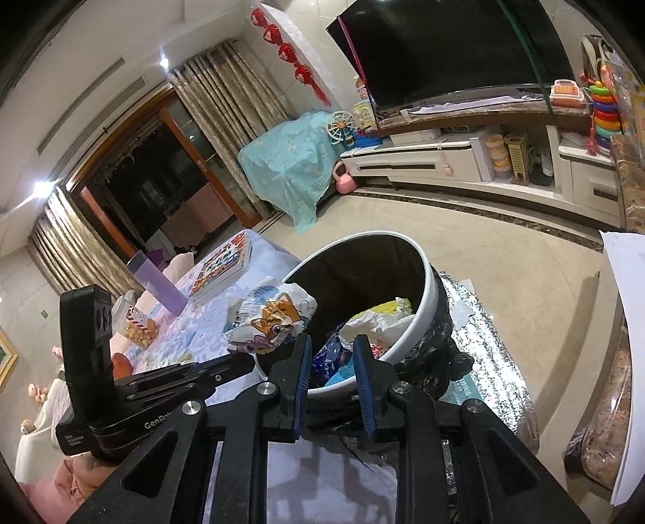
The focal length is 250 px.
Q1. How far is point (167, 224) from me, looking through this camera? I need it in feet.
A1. 10.5 feet

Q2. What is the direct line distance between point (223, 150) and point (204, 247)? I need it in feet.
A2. 5.5 feet

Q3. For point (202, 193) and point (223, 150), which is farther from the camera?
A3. Point (202, 193)

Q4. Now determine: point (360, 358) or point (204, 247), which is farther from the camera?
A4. Point (204, 247)

